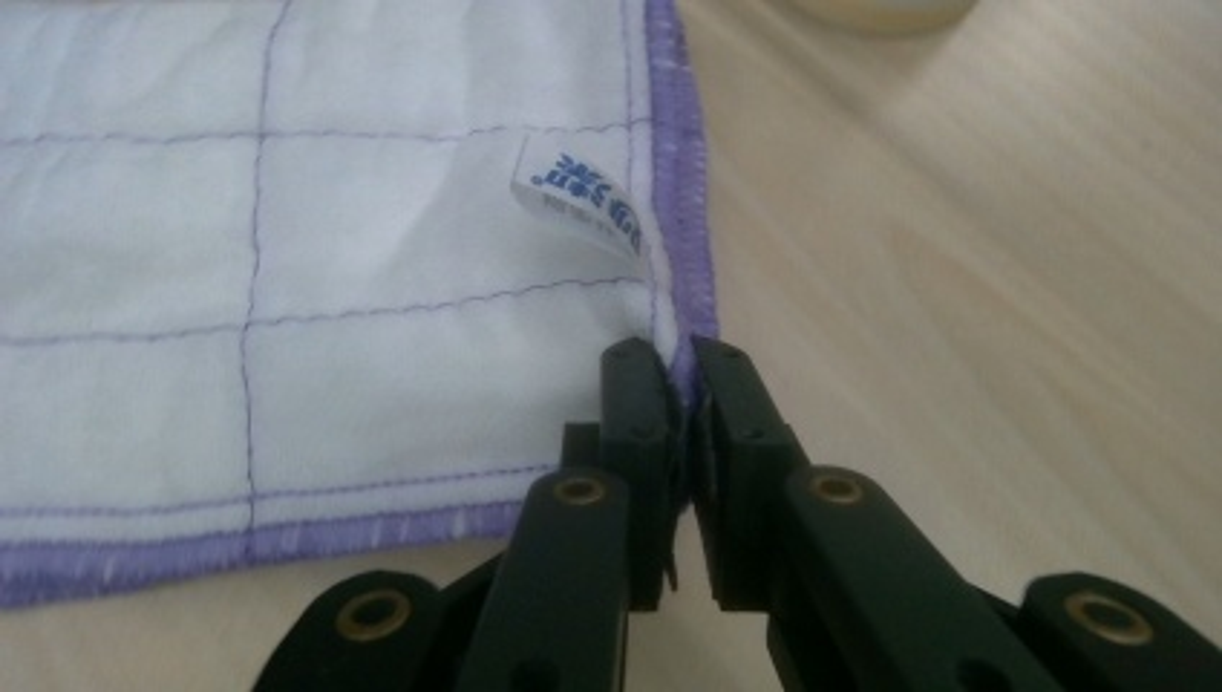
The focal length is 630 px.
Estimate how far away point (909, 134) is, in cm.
15.3
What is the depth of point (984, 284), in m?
0.14
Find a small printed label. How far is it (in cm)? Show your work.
Location: (566, 191)
Endpoints: (571, 230), (601, 171)
Size in the image = sqrt((601 - 571)^2 + (230 - 171)^2) = 66 px
Actual size: about 1.1 cm
Depth = focal length * actual size / size in the image = 630 * 1.1 / 66 = 10.5 cm
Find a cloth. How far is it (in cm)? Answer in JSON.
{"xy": [306, 324], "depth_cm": 11.6}
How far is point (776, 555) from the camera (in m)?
0.07
